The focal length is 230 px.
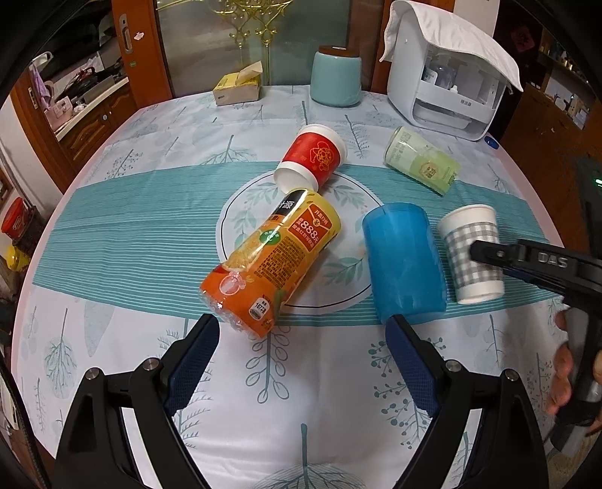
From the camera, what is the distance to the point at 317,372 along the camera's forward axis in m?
0.18

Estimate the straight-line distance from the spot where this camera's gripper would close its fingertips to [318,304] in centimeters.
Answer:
8.0

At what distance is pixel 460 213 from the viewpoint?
0.602 feet

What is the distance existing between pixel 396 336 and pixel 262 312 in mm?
90

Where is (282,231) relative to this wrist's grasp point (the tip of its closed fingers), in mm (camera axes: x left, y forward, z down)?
(13, 46, -53)

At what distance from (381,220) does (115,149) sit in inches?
22.32

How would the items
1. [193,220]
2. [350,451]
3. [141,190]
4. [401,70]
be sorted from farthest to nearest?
[401,70]
[141,190]
[193,220]
[350,451]

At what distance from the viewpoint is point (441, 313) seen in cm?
16.3

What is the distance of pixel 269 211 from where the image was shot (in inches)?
10.24

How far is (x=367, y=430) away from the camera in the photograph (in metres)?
0.15

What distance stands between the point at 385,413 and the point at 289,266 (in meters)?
0.15

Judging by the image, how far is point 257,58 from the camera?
0.46 m

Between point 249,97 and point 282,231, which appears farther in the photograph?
point 249,97

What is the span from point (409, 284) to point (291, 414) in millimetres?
141

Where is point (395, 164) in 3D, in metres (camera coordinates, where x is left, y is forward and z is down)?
(-0.136, 0.290, -0.128)

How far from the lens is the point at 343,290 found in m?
0.22

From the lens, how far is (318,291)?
215mm

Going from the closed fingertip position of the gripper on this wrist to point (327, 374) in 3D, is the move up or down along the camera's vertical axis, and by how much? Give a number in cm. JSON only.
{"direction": "down", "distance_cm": 6.5}

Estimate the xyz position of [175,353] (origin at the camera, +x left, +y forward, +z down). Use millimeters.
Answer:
(50, 78, 39)

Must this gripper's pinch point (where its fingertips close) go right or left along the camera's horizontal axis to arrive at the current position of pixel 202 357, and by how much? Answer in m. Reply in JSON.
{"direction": "left", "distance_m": 0.044}

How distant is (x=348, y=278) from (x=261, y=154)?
226 millimetres

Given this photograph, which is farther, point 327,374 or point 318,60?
point 318,60

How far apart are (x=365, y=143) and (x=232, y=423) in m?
0.42

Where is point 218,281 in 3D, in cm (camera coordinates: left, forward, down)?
(5.6, 15.2, 1.8)

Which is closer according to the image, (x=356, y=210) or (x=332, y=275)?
(x=332, y=275)

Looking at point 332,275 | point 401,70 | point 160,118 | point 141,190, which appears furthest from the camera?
point 160,118

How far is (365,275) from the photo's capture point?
0.739 ft
